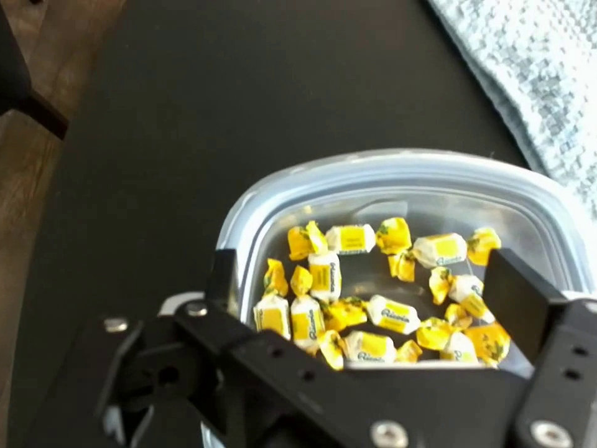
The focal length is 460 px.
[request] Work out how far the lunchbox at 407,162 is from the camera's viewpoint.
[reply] 8.0 inches, roughly.
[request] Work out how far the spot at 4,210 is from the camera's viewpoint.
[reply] I'd say 36.7 inches.
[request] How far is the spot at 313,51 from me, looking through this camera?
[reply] Estimated at 10.0 inches.
